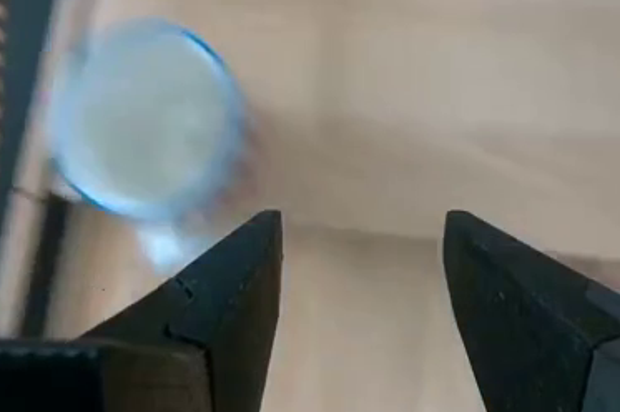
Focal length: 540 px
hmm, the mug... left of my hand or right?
The answer is left.
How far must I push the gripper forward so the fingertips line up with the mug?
Around 12.1 centimetres forward.
